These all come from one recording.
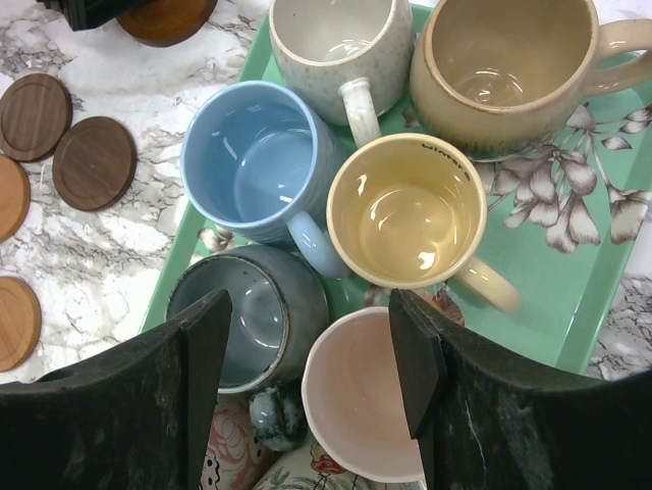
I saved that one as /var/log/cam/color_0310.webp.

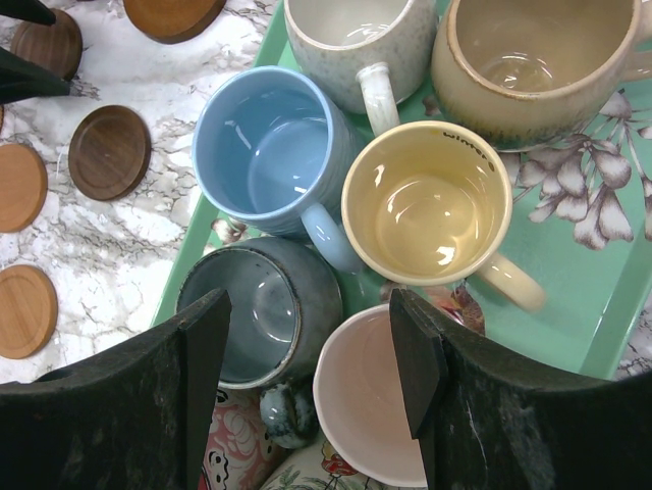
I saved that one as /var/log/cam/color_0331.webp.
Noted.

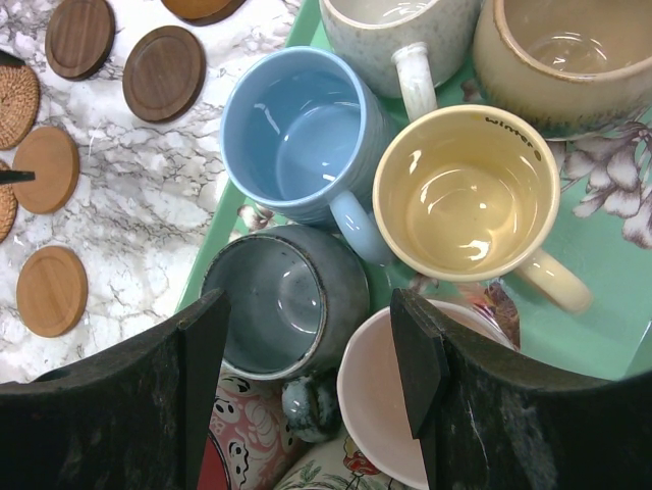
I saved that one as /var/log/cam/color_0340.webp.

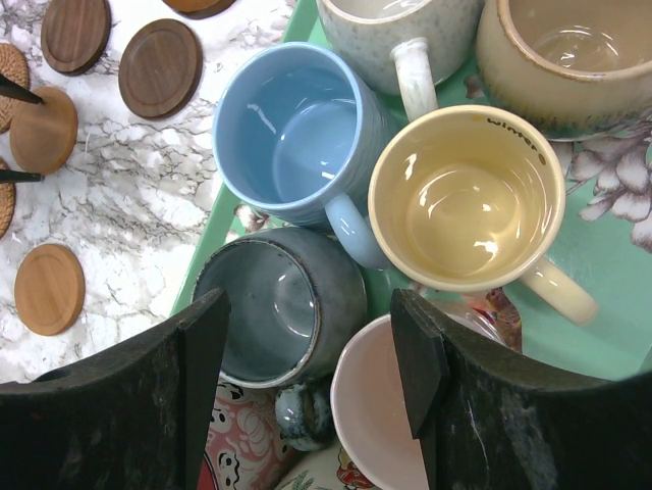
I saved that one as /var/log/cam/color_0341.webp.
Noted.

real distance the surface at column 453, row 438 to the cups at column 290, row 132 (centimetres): 24.9
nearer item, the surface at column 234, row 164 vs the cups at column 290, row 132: surface at column 234, row 164
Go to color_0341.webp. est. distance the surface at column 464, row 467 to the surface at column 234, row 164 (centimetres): 20.0
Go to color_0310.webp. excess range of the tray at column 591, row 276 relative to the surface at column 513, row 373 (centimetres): 19.8
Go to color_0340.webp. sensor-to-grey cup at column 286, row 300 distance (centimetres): 29.9
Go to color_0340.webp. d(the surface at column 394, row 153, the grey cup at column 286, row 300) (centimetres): 14.9
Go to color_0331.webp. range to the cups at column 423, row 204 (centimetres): 28.1
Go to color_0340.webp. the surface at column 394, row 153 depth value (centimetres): 19.4
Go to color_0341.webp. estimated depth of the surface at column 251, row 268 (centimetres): 26.9
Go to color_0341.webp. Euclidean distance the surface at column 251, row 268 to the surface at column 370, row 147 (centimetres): 11.6
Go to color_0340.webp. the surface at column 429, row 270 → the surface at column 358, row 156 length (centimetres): 7.0
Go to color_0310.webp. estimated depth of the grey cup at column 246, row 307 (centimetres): 31.1
